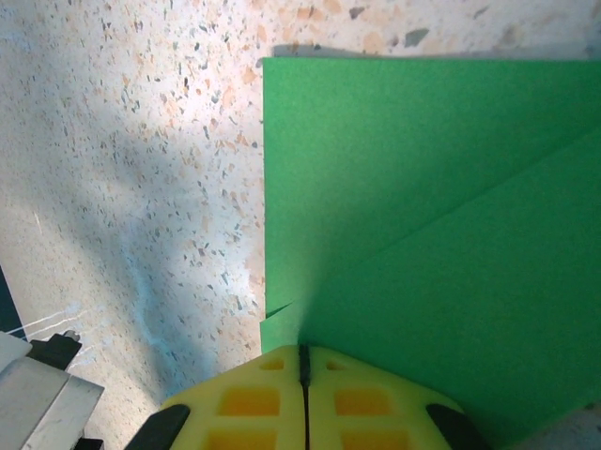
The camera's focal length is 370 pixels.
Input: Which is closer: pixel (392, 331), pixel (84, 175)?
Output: Pixel (392, 331), I think.
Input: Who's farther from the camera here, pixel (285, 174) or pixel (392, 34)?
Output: My answer is pixel (285, 174).
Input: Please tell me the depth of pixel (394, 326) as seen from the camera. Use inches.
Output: 2.8 in.
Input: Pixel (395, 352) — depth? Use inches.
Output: About 2.8 in.
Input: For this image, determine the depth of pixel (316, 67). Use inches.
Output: Its depth is about 2.6 in.
